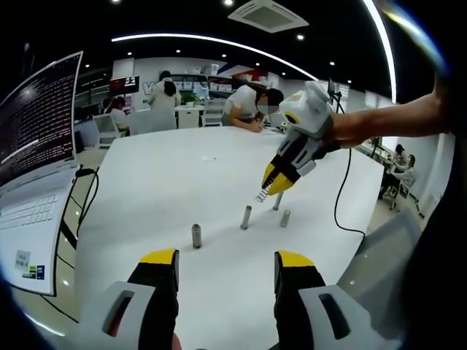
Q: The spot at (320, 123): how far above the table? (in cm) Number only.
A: 24.0
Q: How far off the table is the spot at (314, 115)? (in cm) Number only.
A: 24.8
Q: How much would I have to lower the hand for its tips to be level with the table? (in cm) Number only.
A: 14.2
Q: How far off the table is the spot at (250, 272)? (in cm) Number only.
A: 0.0
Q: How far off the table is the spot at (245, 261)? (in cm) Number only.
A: 0.0
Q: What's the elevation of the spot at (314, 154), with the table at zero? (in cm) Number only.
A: 19.1
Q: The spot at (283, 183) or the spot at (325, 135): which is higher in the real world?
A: spot at (325, 135)
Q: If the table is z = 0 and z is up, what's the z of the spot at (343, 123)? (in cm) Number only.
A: 25.3
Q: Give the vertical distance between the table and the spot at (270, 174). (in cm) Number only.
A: 12.9
